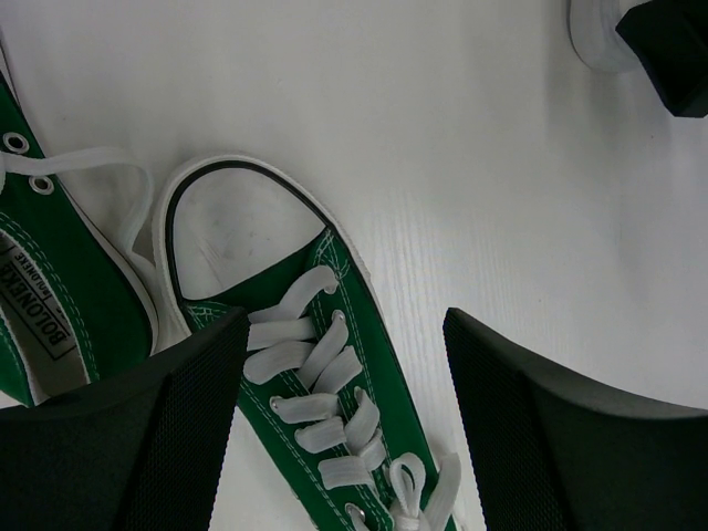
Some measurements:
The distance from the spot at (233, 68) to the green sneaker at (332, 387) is 0.164 m.
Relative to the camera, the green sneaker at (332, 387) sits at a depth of 0.178 m.
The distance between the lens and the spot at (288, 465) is 0.190 m.
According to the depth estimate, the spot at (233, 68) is 0.219 m from the camera.
